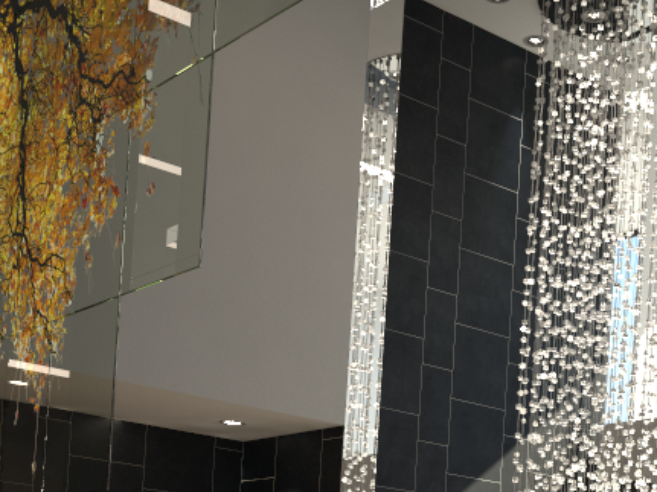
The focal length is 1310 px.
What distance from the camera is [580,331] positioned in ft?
32.7

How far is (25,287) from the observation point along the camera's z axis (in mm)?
4561

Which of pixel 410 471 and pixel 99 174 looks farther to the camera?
pixel 410 471

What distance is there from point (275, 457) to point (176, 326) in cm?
169

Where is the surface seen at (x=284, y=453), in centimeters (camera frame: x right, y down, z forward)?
(-34, 147, 969)

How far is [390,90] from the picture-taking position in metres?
10.00

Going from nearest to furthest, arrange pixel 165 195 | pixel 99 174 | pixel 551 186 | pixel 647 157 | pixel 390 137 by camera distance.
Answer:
1. pixel 165 195
2. pixel 99 174
3. pixel 647 157
4. pixel 390 137
5. pixel 551 186

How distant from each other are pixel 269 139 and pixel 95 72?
488 cm

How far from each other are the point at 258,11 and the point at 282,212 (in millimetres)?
5586

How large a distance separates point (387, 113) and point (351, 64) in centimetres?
41

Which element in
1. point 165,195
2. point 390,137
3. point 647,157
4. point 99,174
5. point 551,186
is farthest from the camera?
point 551,186

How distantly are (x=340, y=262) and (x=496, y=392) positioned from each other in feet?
5.41

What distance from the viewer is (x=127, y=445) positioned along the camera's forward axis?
9.59m

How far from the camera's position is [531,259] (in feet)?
34.6

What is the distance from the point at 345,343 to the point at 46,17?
483 cm

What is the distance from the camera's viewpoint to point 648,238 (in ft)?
37.6

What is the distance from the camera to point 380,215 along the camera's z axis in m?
9.72

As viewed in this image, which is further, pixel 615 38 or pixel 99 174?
pixel 615 38

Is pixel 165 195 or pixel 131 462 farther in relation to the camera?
pixel 131 462

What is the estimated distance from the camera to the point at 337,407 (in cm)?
916

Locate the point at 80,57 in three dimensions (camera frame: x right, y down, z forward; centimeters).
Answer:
(-77, -55, 451)

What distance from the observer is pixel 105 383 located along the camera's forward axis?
395cm

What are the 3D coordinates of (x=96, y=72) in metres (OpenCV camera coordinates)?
(-0.70, -0.49, 4.39)
